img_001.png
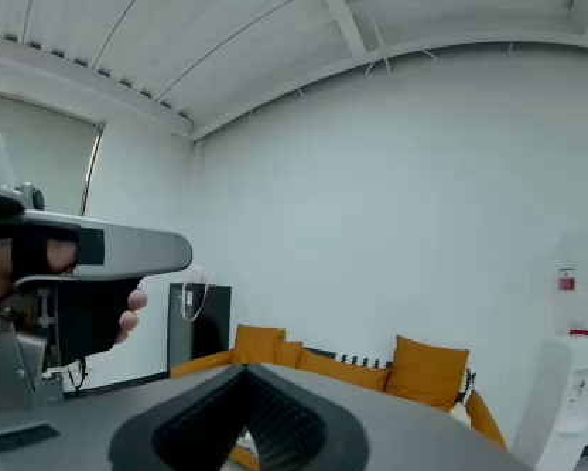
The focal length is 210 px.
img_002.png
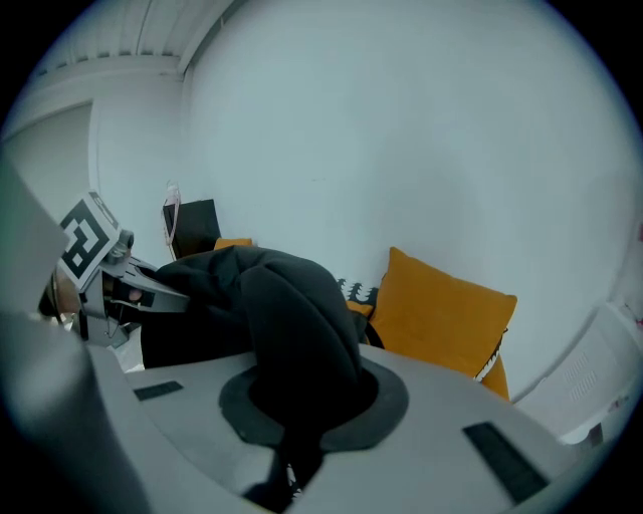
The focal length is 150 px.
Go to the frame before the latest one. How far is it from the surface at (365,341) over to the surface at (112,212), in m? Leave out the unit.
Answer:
2.10
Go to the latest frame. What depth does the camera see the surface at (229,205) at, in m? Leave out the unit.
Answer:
0.85
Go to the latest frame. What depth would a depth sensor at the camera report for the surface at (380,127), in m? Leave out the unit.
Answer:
0.32
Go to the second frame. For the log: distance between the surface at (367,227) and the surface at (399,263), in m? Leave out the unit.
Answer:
0.15
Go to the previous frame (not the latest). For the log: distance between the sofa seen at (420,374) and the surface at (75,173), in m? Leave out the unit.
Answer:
2.72
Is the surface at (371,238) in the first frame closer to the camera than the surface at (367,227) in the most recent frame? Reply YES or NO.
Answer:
NO
